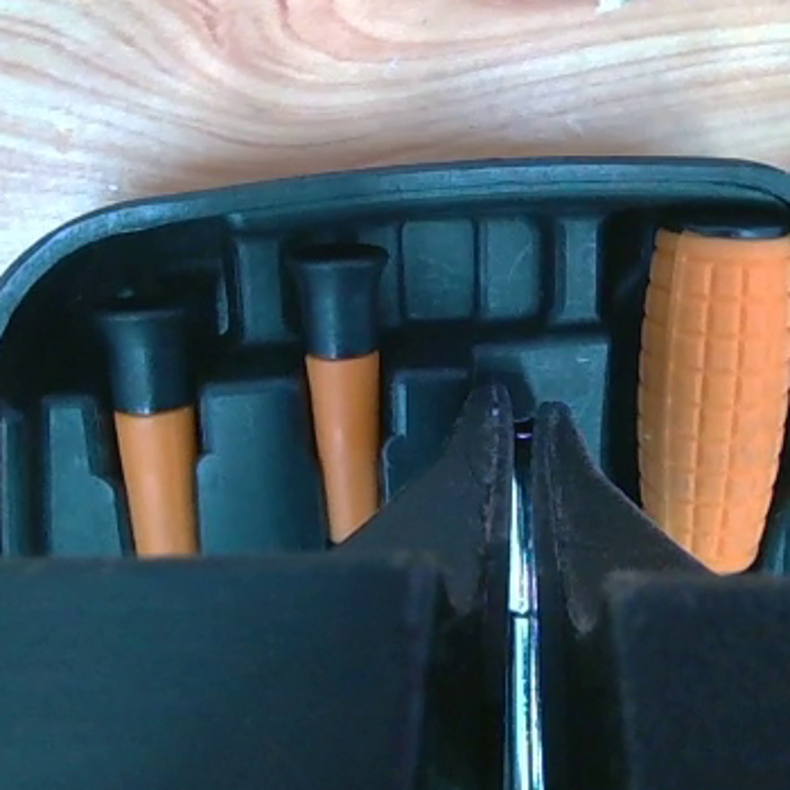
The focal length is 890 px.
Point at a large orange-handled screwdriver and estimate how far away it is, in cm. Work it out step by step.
Location: (718, 339)
Opposite edges: (640, 391), (786, 402)
Apparent size = sqrt((786 - 640)^2 + (402 - 391)^2) = 146 px
Actual size: about 2.5 cm
Distance = focal length * actual size / apparent size = 890 * 2.5 / 146 = 15.2 cm
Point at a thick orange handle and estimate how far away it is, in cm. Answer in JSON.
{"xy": [161, 441], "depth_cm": 12.8}
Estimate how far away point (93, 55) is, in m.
0.14
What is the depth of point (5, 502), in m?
0.12
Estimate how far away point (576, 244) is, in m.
0.15
